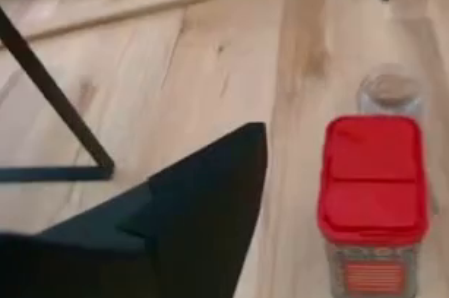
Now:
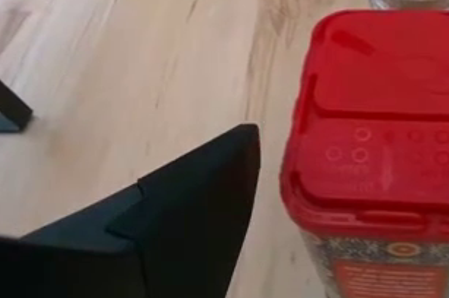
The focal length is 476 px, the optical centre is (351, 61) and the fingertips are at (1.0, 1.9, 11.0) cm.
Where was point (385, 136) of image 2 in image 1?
[370, 191]
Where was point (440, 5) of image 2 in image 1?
[404, 101]
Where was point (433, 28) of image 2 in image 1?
[395, 129]
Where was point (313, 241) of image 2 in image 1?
[334, 250]
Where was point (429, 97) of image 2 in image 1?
[393, 169]
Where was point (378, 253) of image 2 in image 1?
[368, 255]
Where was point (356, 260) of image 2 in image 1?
[356, 260]
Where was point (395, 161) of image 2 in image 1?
[376, 204]
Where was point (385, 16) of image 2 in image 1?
[368, 120]
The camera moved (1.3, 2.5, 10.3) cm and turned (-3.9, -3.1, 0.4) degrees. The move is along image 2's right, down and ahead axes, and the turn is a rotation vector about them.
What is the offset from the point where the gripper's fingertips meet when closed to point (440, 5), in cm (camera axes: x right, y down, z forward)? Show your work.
Same point in image 1: (404, 101)
Lens distortion: small
Corrected for the turn = (404, 101) rotated by (3.9, 3.1, -0.4) degrees = (430, 68)
Disparity in y = 68 − 5 = 63 px
Pixels from centre = 68 − 61 = 7 px
Depth = (focal length × move down − pixels from centre × move ahead) ÷ disparity = (476 × 2.5 − 7 × 10.3) ÷ 63 = (1190 − 72.1) ÷ 63 = 1117.9 ÷ 63 = 17.7 cm
Right of the camera = (x − centre x) × depth ÷ focal length = (440 − 351) × 17.7 ÷ 476 = 3.3 cm
Down from the camera = (y − centre y) × depth ÷ focal length = (5 − 61) × 17.7 ÷ 476 = -2.1 cm
From the fingertips = (right, down, depth) − fingertips = (3.3, -2.1, 17.7) − (1.0, 1.9, 11.0) = (2.3, -4.0, 6.7) cm
Would the fingertips close on that exact spot? no
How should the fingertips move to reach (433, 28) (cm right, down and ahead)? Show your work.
Same point in image 1: (395, 129)
Lens distortion: small
Corrected for the turn = (395, 129) rotated by (3.9, 3.1, -0.4) degrees = (421, 96)
Disparity in y = 96 − 28 = 68 px
Pixels from centre = 96 − 61 = 35 px
Depth = (focal length × move down − pixels from centre × move ahead) ÷ disparity = (476 × 2.5 − 35 × 10.3) ÷ 68 = (1190 − 360.5) ÷ 68 = 829.5 ÷ 68 = 12.2 cm
Right of the camera = (x − centre x) × depth ÷ focal length = (433 − 351) × 12.2 ÷ 476 = 2.1 cm
Down from the camera = (y − centre y) × depth ÷ focal length = (28 − 61) × 12.2 ÷ 476 = -0.8 cm
From the fingertips = (right, down, depth) − fingertips = (2.1, -0.8, 12.2) − (1.0, 1.9, 11.0) = (1.1, -2.7, 1.2) cm
Would the fingertips close on that exact spot? no
